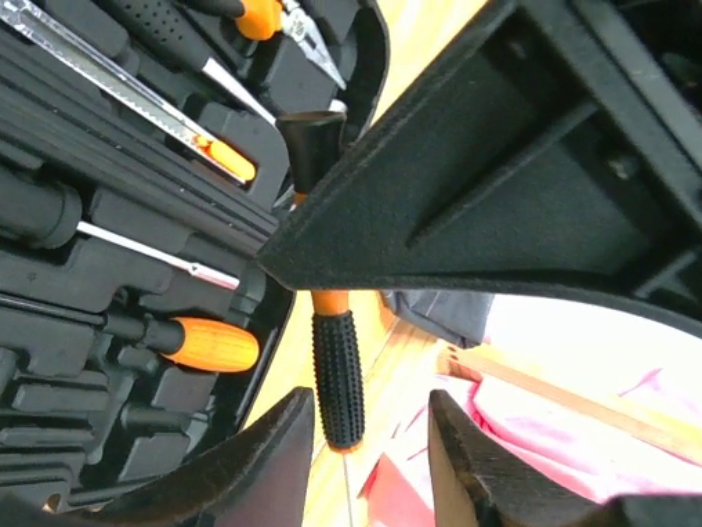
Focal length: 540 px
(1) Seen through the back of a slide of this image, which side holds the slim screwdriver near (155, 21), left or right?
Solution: Right
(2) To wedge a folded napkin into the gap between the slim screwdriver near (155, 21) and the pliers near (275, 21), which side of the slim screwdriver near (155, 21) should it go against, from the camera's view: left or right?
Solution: Right
